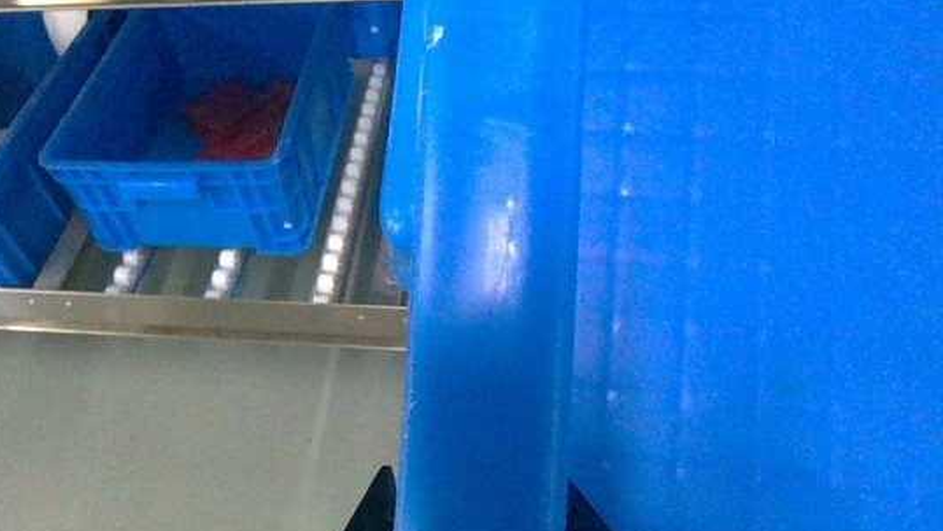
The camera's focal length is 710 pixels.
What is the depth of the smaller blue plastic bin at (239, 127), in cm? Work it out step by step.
True span ≈ 36.6 cm
Edge pixels: (61, 122), (340, 131)
Span in pixels = sqrt((340 - 61)^2 + (131 - 122)^2) = 279 px
Depth = focal length * true span / span in pixels = 710 * 36.6 / 279 = 93.1 cm
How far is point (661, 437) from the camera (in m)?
0.213
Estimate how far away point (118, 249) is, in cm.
97.4
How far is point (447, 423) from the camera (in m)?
0.068
